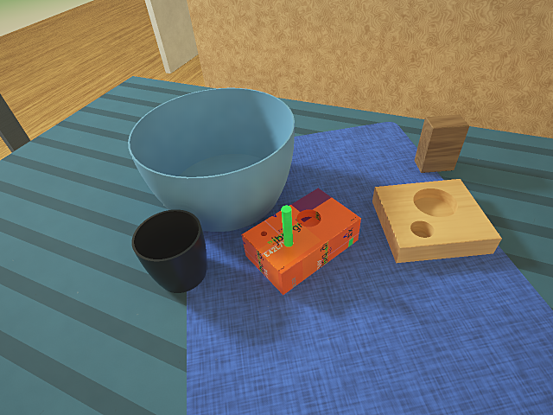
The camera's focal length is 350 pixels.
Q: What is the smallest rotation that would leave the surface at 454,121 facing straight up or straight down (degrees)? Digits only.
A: 0
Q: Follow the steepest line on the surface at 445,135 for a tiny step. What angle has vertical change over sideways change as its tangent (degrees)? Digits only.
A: 90
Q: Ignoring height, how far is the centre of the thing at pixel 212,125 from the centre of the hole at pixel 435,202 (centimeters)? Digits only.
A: 22
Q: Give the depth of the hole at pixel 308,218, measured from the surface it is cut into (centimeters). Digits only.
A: 1
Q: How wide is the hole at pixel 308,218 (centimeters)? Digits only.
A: 2
